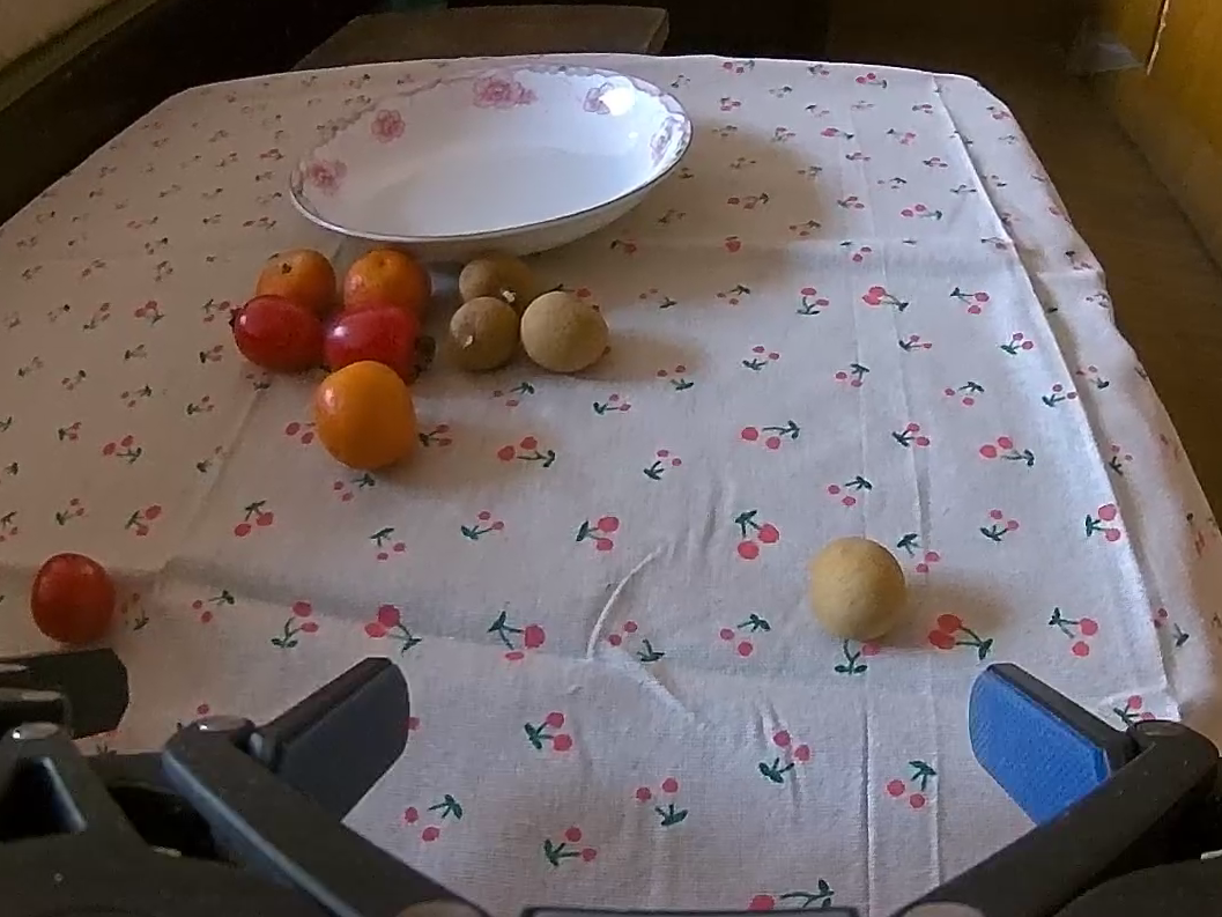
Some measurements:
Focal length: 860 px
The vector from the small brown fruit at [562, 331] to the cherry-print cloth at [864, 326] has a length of 0.116 meters.
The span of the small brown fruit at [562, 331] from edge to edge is 0.031 meters.
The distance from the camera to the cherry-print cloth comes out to 0.326 meters.
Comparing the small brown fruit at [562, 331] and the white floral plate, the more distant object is the white floral plate.
